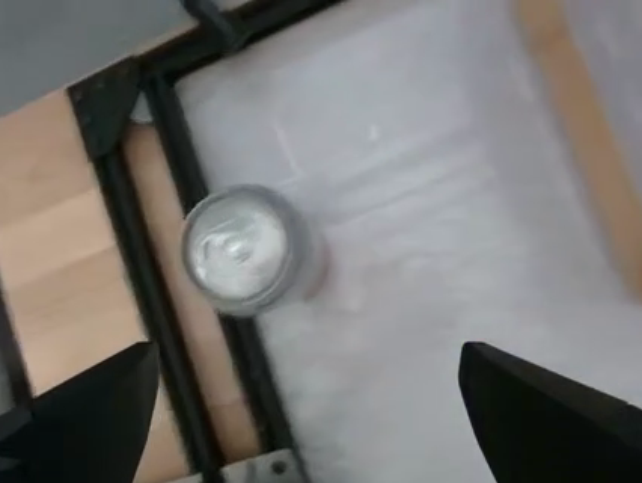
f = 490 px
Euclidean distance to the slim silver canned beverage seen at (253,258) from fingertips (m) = 0.110
